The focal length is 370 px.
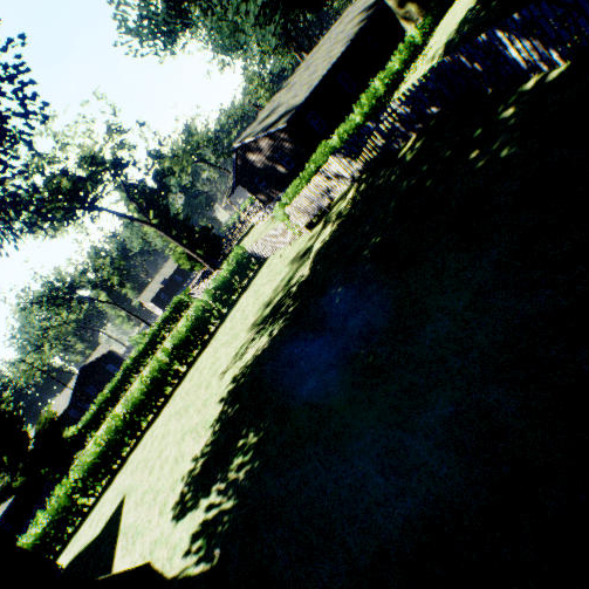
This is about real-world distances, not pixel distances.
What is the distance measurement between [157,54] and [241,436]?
2412cm

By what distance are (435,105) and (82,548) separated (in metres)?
21.7

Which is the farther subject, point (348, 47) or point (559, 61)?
point (348, 47)

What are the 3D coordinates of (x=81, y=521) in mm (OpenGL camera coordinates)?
(-11297, -12071, -18871)

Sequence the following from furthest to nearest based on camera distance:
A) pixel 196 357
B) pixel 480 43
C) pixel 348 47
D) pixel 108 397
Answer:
1. pixel 108 397
2. pixel 348 47
3. pixel 196 357
4. pixel 480 43

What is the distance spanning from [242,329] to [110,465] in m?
11.1

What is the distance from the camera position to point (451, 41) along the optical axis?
13730 mm

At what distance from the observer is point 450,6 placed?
24.5 metres

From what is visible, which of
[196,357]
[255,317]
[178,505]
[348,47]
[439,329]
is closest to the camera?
[439,329]

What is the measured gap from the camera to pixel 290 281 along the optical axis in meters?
16.6

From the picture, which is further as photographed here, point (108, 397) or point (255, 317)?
point (108, 397)

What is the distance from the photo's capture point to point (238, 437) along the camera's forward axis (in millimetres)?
10333

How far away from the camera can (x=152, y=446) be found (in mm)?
17126

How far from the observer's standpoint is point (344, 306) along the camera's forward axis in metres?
9.91

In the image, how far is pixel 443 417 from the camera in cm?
538

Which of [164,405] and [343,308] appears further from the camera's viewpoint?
[164,405]

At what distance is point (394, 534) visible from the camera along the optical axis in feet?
15.6

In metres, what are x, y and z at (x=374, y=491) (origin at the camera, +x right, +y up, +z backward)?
(1.16, -2.89, -5.45)

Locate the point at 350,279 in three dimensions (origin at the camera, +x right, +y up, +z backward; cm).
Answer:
(152, 39, -1032)

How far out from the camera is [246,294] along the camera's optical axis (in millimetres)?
22771

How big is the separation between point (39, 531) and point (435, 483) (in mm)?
22153

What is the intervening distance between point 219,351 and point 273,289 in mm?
4228

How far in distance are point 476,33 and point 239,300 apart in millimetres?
16734
